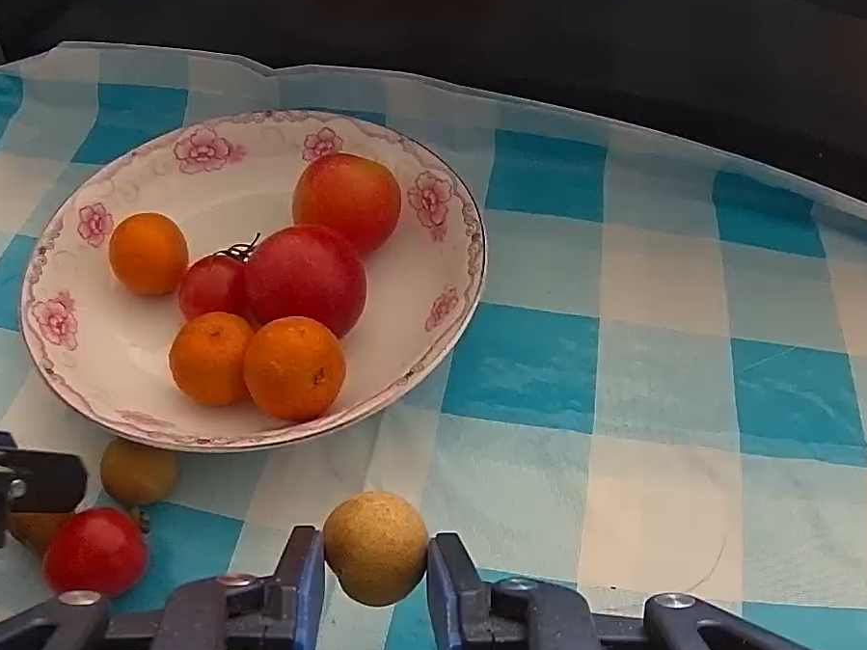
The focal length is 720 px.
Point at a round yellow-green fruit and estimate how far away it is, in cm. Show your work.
Location: (373, 536)
Opposite edges: (349, 497), (406, 595)
Apparent size = sqrt((406 - 349)^2 + (595 - 497)^2) = 113 px
Physical size ≈ 2.3 cm
Depth = focal length * physical size / apparent size = 720 * 2.3 / 113 = 14.7 cm
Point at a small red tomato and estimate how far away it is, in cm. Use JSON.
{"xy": [100, 549], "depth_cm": 20.8}
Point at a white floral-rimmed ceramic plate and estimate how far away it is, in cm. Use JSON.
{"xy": [223, 179], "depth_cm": 32.7}
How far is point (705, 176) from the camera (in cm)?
31.1
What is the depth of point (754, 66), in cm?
26.9
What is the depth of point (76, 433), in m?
0.262
